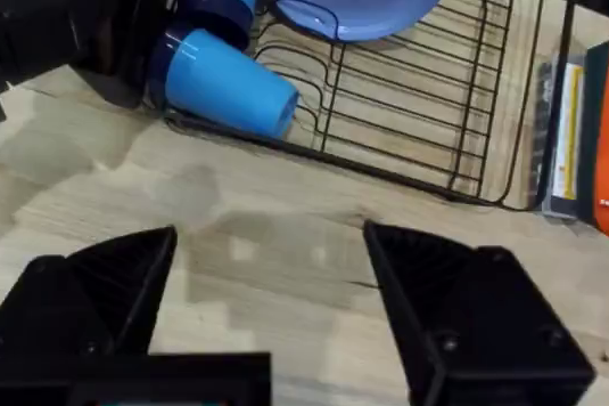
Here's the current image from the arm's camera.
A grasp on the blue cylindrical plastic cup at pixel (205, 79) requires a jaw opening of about 6.5 centimetres.
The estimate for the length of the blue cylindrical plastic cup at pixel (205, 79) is 12.9 centimetres.
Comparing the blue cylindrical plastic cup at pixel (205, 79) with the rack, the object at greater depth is the rack.
